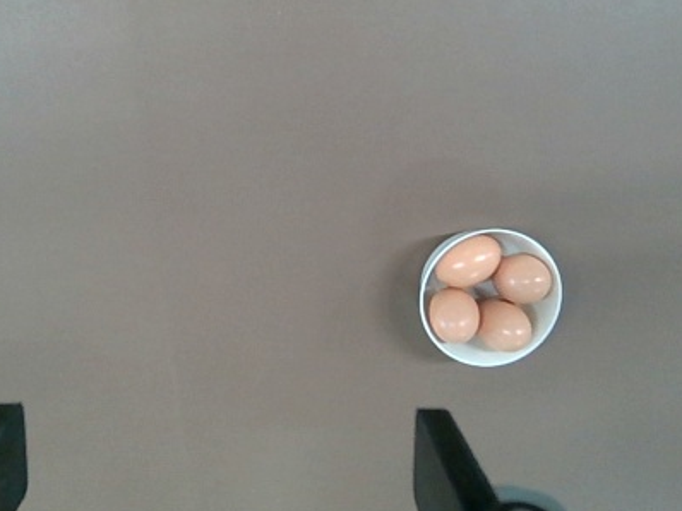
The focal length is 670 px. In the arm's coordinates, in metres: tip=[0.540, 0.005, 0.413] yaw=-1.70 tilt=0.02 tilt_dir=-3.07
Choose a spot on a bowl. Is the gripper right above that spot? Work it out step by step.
Bowl: pixel (473, 354)
Spot straight below the gripper: (251, 187)
Gap right in the image: about 0.185 m
Gap up in the image: about -0.138 m
Image right, in the arm's axes = (cos(yaw), sin(yaw)) = (cos(-1.70), sin(-1.70)) = (-0.129, -0.992)
Image up, in the arm's axes = (-sin(yaw), cos(yaw)) = (0.992, -0.129)
Move = gap right * image right + gap up * image up = 0.185 * (-0.129, -0.992) + (-0.138) * (0.992, -0.129) = (-0.161, -0.166) m
Goal = tip + move = (0.540, 0.005) + (-0.161, -0.166) = (0.379, -0.161) m
Length of the move = sqrt((-0.161)^2 + (-0.166)^2) = 0.231 m
Lined up (within 0.02 m)? 0.231 >= 0.02, so no
